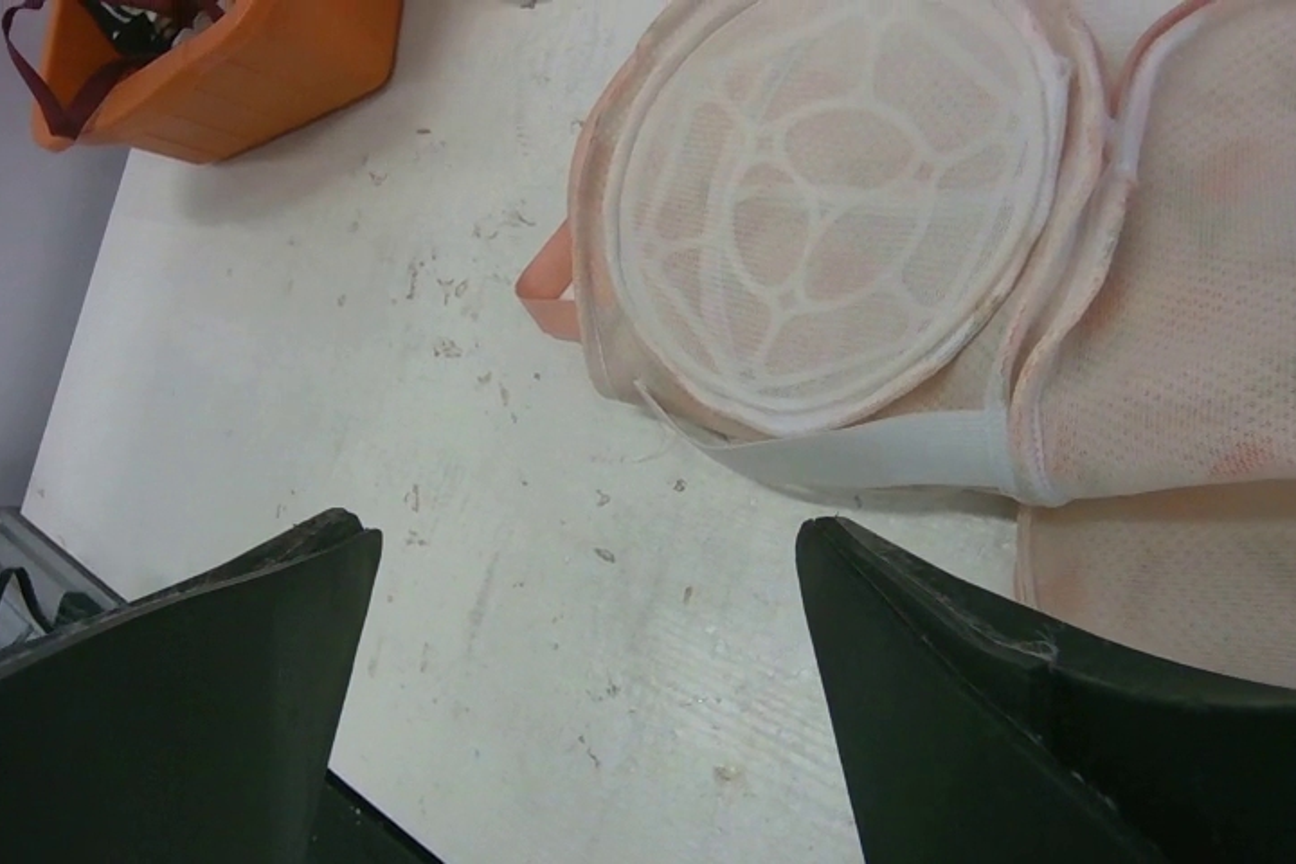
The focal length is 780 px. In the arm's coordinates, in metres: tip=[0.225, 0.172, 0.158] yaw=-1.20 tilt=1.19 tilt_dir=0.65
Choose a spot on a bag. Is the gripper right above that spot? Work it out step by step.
Bag: at (960, 265)
Spot straight below the gripper: (841, 566)
Offset right in the image ≈ 0.056 m
Offset up in the image ≈ 0.082 m
Image right, in the arm's axes = (cos(yaw), sin(yaw)) = (cos(-1.20), sin(-1.20)) = (0.362, -0.932)
Image up, in the arm's axes = (-sin(yaw), cos(yaw)) = (0.932, 0.362)
Move = offset right * image right + offset up * image up = 0.056 * (0.362, -0.932) + 0.082 * (0.932, 0.362) = (0.097, -0.023) m
Target = tip + move = (0.225, 0.172) + (0.097, -0.023) = (0.322, 0.149) m
Distance to move = sqrt(0.097^2 + (-0.023)^2) = 0.100 m
Lined up (within 0.02 m)? 0.100 >= 0.02, so no
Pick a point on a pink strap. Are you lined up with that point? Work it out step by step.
Pink strap: at (548, 274)
Spot straight below the gripper: (841, 566)
Offset right in the image ≈ -0.112 m
Offset up in the image ≈ 0.131 m
Image right, in the arm's axes = (cos(yaw), sin(yaw)) = (cos(-1.20), sin(-1.20)) = (0.362, -0.932)
Image up, in the arm's axes = (-sin(yaw), cos(yaw)) = (0.932, 0.362)
Move = offset right * image right + offset up * image up = -0.112 * (0.362, -0.932) + 0.131 * (0.932, 0.362) = (0.082, 0.152) m
Target = tip + move = (0.225, 0.172) + (0.082, 0.152) = (0.307, 0.324) m
Distance to move = sqrt(0.082^2 + 0.152^2) = 0.173 m
Lined up (within 0.02 m)? 0.173 >= 0.02, so no
